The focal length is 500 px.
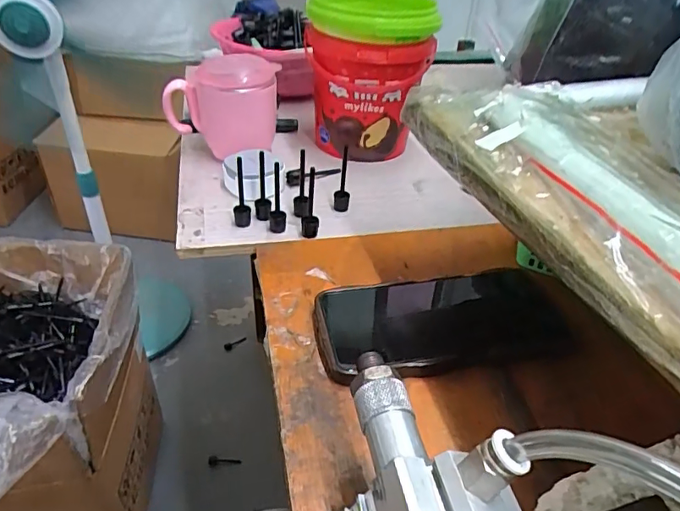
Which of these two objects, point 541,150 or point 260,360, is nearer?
point 541,150

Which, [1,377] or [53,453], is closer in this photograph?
[53,453]

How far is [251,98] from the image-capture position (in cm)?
48.8

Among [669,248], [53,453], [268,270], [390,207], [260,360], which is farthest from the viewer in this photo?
[260,360]

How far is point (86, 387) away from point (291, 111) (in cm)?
43.2

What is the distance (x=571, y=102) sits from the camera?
29.5 cm

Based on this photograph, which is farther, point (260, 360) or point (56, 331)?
point (260, 360)

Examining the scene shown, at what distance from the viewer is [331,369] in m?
0.31

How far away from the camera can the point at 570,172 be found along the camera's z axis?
22.6 centimetres

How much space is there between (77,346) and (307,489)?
0.68 metres

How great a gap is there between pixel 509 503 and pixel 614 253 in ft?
0.32

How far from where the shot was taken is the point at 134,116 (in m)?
1.56

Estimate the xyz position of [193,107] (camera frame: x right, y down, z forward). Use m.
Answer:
(-0.154, -0.155, 0.528)

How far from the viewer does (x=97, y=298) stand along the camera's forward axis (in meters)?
0.84

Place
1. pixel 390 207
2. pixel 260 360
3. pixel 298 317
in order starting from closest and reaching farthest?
pixel 298 317
pixel 390 207
pixel 260 360

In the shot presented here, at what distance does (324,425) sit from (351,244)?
0.17 metres

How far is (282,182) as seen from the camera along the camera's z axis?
48.7cm

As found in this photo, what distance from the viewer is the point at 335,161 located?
533 mm

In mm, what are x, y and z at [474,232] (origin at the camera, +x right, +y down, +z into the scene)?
(117, -20, 438)

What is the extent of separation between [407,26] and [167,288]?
1.07m

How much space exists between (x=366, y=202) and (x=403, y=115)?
140mm

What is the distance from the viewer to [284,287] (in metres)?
0.38

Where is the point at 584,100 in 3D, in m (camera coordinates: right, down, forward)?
(0.148, -0.094, 0.305)
